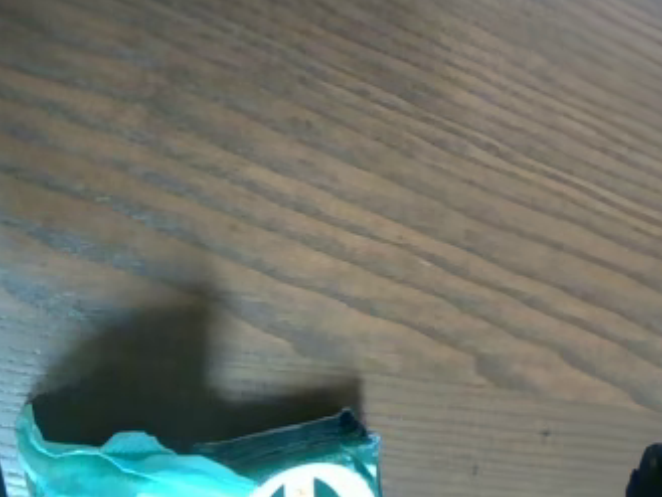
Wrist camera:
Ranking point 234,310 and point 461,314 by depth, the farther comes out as point 461,314.
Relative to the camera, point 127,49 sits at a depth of 0.20 m.
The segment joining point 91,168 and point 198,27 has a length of 0.06 m.
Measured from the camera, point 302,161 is 0.23 m away.
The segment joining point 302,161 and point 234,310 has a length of 0.06 m.
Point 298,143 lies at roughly 0.22 m from the camera.
